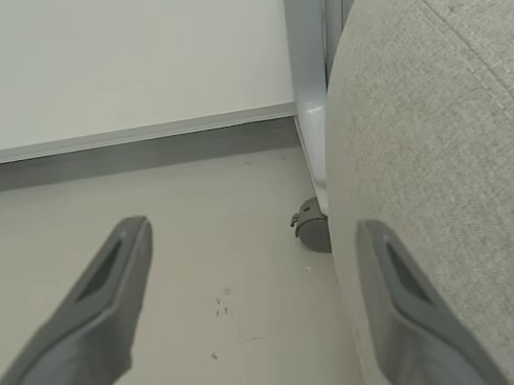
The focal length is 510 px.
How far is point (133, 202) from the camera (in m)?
0.67
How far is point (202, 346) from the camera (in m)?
0.49
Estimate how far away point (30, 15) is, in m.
0.57
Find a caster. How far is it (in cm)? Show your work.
Pixel: (311, 220)
Edges: (300, 207), (327, 252)
Apparent size = sqrt((327 - 300)**2 + (252 - 207)**2) = 52 px
Real size ~ 5.7 cm
Depth = focal length * real size / apparent size = 510 * 5.7 / 52 = 55.9 cm
